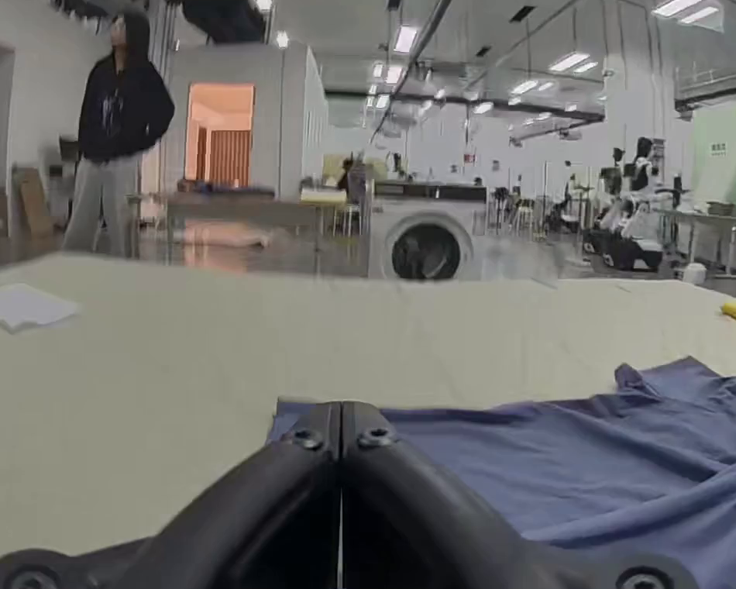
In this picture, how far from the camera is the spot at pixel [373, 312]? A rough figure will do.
Approx. 88 cm.

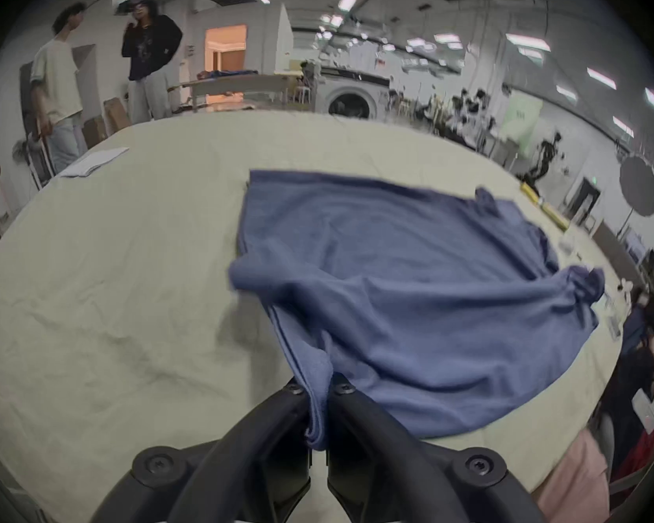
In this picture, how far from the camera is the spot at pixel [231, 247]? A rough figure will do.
Approx. 20 cm.

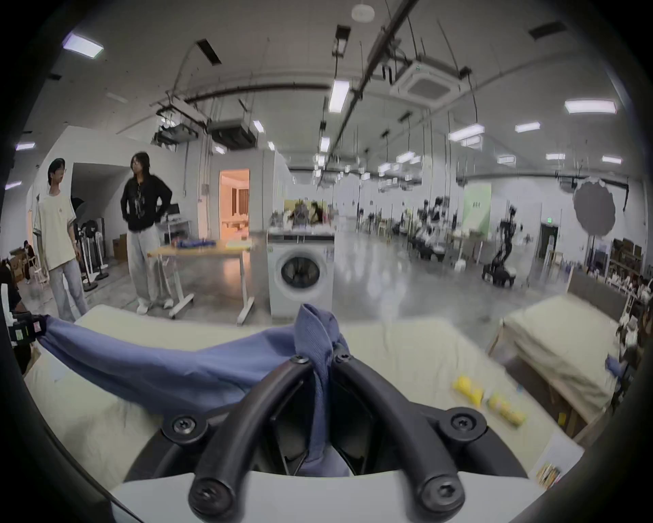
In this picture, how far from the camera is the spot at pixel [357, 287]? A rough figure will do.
Approx. 279 cm.

